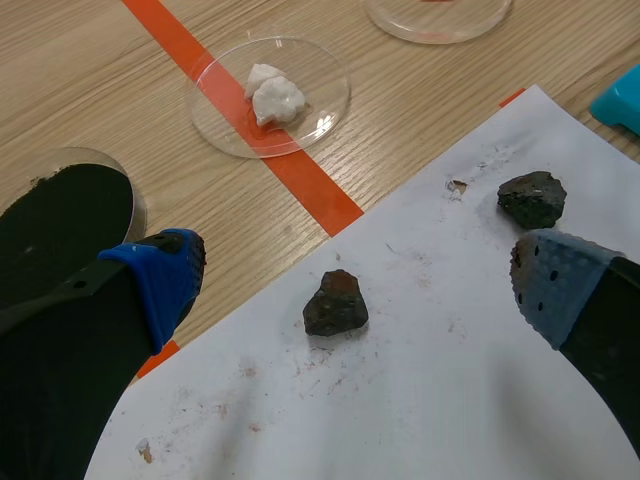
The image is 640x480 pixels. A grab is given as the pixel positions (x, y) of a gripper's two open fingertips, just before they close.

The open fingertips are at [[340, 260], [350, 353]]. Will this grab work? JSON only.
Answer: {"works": true}

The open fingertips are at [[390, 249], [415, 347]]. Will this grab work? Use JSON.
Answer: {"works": false, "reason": "misses"}

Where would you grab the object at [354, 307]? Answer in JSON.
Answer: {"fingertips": [[275, 318], [388, 295]]}

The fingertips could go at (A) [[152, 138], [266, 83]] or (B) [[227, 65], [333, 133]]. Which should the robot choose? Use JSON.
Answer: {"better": "B", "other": "finger_hits_object"}

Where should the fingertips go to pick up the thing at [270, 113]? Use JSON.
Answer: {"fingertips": [[215, 130], [325, 73]]}

